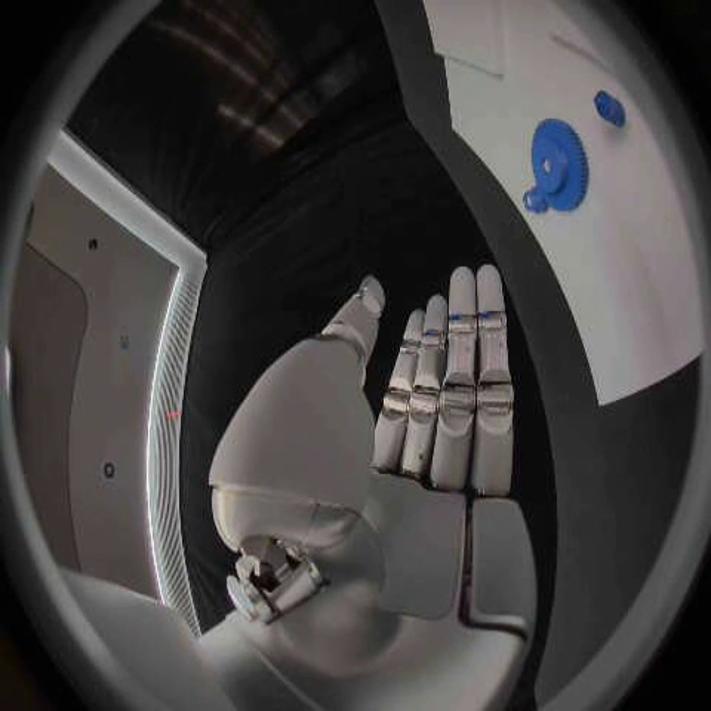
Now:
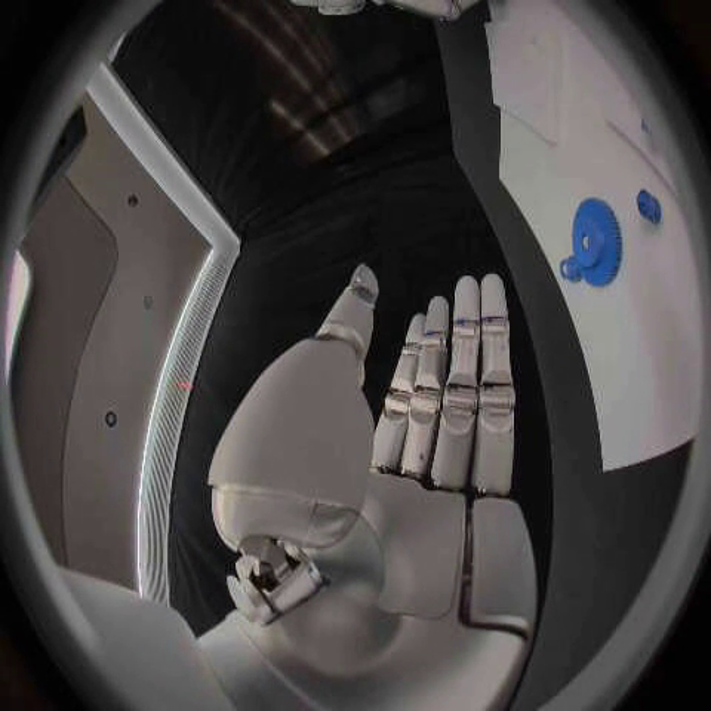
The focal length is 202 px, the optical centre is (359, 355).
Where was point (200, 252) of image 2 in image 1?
[168, 276]
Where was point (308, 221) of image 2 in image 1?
[271, 217]
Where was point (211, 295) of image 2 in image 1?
[185, 316]
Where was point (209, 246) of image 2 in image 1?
[175, 268]
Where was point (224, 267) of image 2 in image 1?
[194, 284]
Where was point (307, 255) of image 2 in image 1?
[274, 252]
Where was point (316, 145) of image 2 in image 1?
[269, 139]
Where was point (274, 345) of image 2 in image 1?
[255, 350]
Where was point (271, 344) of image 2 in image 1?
[251, 349]
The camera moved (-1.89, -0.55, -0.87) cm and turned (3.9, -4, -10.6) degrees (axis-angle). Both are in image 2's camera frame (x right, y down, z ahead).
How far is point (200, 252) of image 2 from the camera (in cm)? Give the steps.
In image 1: (168, 276)
Lens distortion: too large to triangulate
Depth by eye: about 127.1 cm
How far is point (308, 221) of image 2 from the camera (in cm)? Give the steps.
In image 1: (271, 217)
Lens distortion: too large to triangulate
Depth by eye: about 117.0 cm
